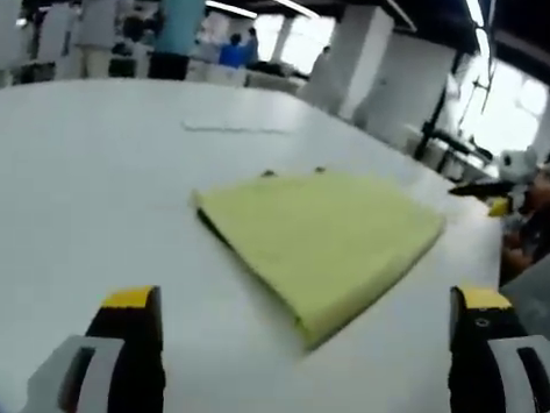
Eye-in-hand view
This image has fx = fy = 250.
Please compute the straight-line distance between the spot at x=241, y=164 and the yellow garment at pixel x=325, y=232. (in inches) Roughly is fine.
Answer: Close to 7 in.
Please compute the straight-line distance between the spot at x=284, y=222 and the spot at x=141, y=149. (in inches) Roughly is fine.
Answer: Close to 10 in.
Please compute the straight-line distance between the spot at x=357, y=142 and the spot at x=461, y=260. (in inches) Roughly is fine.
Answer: Close to 20 in.
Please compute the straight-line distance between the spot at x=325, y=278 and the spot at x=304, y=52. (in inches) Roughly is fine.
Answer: Close to 220 in.
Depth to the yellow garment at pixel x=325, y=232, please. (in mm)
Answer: It's about 257 mm away.
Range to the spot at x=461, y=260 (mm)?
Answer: Roughly 286 mm from the viewpoint.
